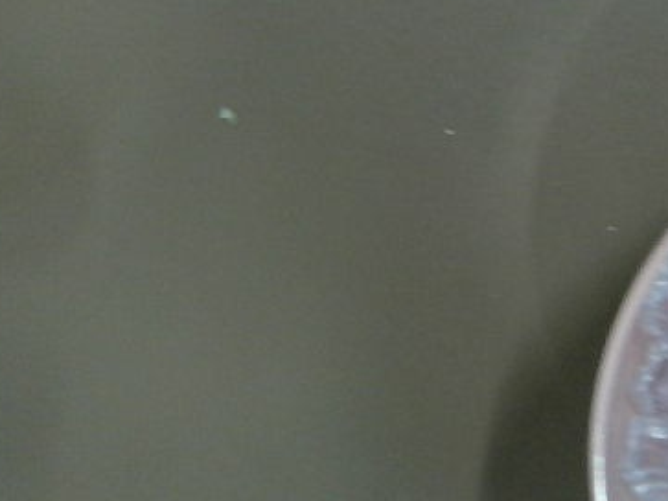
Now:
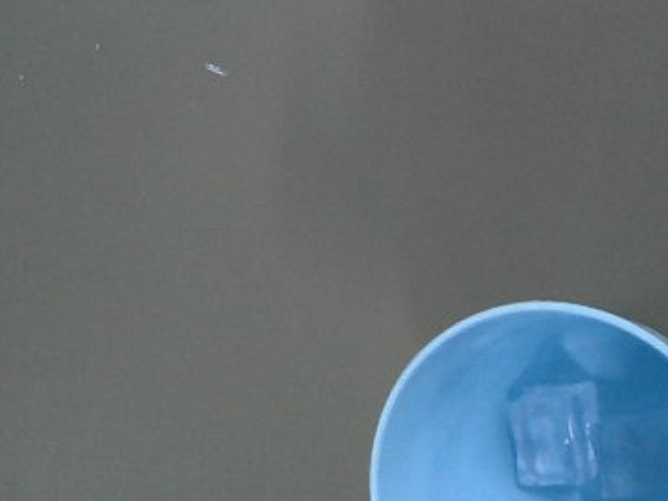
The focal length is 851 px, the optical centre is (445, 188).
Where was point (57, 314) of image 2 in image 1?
out of view
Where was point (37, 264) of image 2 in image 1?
out of view
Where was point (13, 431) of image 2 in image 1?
out of view
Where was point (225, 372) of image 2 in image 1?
out of view
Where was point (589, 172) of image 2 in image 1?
out of view
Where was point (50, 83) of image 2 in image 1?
out of view
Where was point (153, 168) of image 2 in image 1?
out of view
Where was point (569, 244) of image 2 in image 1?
out of view
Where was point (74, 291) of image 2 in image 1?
out of view
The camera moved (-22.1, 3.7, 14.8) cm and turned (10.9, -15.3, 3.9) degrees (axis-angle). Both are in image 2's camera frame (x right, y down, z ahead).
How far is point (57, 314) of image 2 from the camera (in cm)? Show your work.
Same point in image 1: out of view, so can't triangulate
Depth by eye ≈ 31.4 cm
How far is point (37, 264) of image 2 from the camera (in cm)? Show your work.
Same point in image 1: out of view, so can't triangulate
Depth by eye ≈ 31.9 cm
